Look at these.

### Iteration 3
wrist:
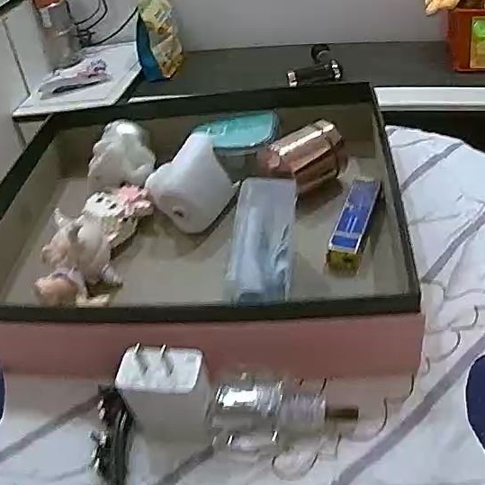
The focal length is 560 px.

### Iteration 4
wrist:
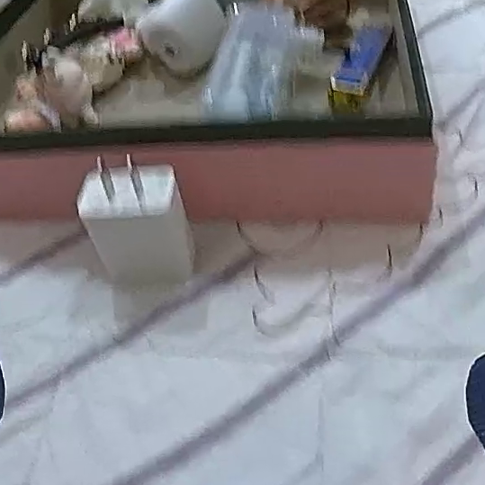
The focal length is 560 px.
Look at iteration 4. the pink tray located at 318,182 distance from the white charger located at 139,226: 0.08 meters
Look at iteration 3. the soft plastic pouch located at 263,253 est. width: 0.03 meters
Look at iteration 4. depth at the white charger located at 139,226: 0.22 meters
